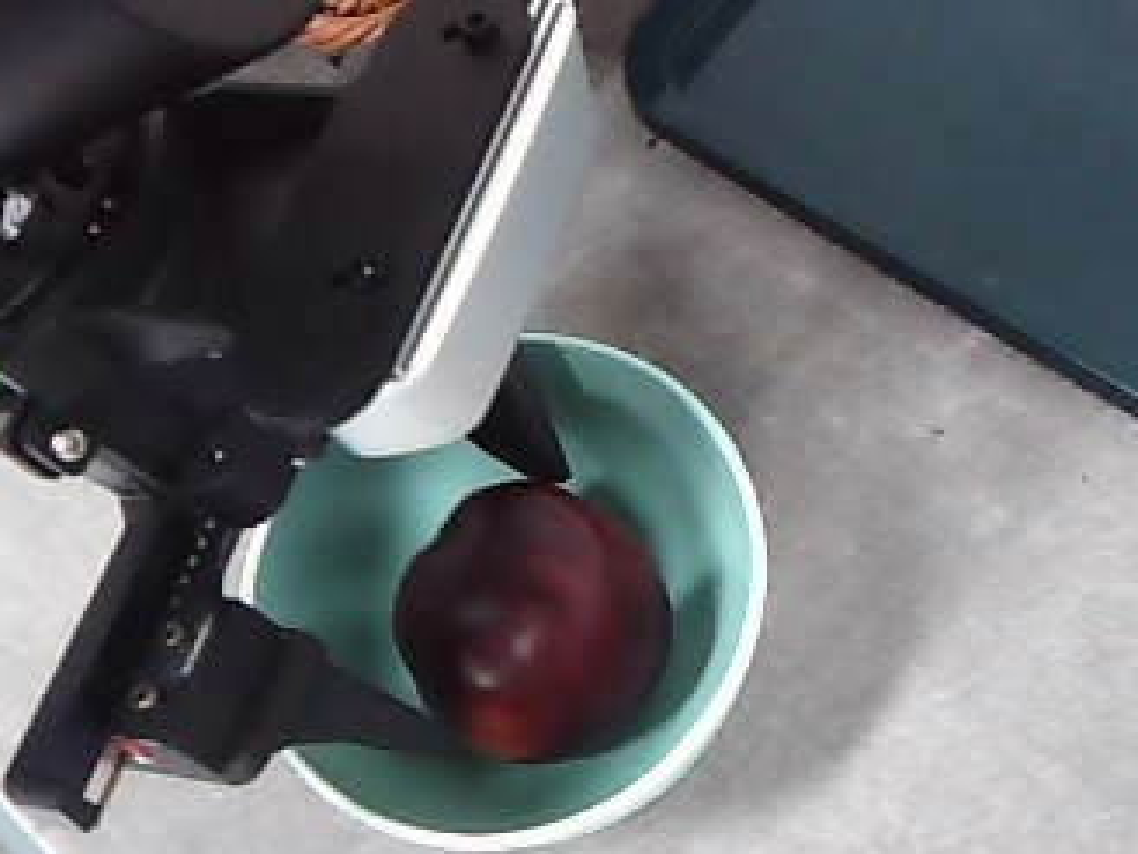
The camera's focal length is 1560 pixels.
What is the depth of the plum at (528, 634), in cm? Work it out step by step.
Real span ≈ 6.1 cm
Edge pixels: (450, 727), (625, 521)
Span in the image = √((625 − 450)² + (727 − 521)²) = 270 px
Depth = focal length × real span / span in the image = 1560 × 6.1 / 270 = 35.2 cm
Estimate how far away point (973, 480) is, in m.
0.38
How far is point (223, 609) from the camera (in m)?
0.28
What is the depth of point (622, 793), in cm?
29.8
